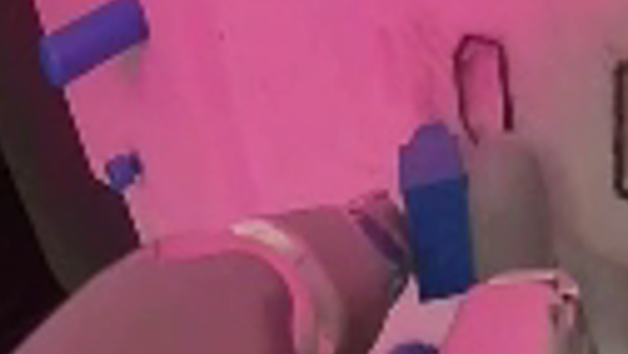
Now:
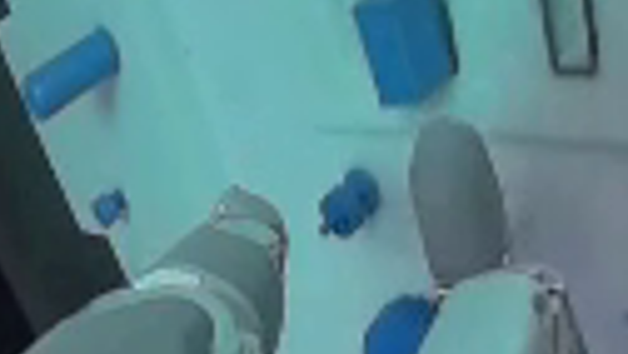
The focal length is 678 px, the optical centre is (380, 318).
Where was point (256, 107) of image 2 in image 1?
[287, 116]
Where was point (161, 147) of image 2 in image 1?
[186, 131]
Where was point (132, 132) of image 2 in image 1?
[156, 108]
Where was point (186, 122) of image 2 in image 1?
[212, 111]
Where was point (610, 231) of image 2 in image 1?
out of view
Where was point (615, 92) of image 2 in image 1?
out of view
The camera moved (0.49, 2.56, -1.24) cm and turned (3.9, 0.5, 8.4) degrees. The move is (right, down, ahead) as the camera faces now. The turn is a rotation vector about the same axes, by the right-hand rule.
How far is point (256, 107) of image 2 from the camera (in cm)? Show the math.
In image 1: (287, 116)
Lens distortion: too large to triangulate
Depth ≈ 22.3 cm
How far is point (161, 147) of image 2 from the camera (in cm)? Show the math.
In image 1: (186, 131)
Lens distortion: too large to triangulate
Depth ≈ 25.6 cm
